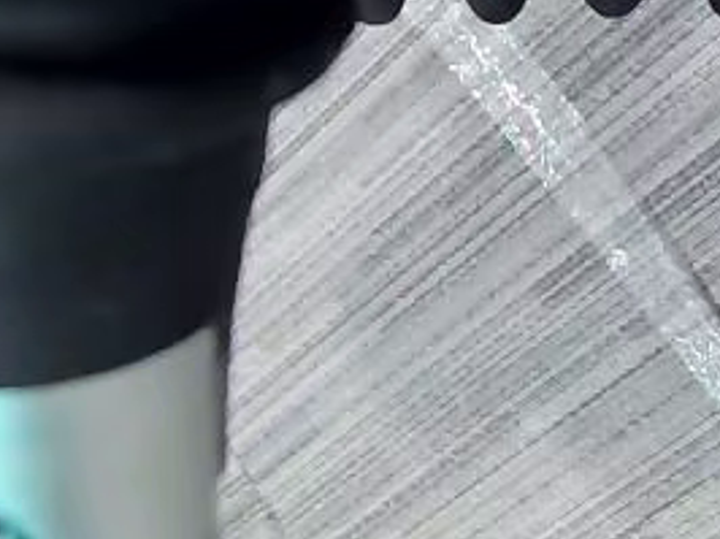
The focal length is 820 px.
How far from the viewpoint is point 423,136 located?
639 millimetres

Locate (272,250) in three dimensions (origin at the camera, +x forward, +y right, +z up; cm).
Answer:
(71.8, -7.2, 1.8)

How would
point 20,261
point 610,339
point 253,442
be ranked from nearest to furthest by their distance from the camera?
point 20,261
point 610,339
point 253,442

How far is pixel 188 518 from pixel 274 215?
25.14 inches

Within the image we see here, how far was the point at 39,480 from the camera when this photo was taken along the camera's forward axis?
0.07 metres

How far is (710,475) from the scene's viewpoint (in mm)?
569

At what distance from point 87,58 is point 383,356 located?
63.2cm

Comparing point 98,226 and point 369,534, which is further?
point 369,534

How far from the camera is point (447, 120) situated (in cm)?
62.8

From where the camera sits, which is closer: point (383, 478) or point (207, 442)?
point (207, 442)

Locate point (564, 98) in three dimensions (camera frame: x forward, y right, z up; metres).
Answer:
(0.584, 0.151, 0.126)

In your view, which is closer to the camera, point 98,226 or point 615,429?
point 98,226

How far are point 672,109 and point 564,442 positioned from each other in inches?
10.22

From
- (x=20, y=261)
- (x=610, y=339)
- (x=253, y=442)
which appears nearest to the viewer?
(x=20, y=261)

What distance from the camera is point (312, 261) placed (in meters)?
0.70

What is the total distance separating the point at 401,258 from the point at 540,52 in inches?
7.70

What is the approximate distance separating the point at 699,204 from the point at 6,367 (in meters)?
0.55

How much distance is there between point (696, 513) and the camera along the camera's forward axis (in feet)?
1.89

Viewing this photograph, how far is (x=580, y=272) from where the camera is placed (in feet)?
1.95

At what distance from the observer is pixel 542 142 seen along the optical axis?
59.5cm

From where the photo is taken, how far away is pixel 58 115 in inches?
2.14

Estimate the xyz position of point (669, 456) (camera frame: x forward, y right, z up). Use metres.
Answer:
(0.581, 0.223, -0.134)
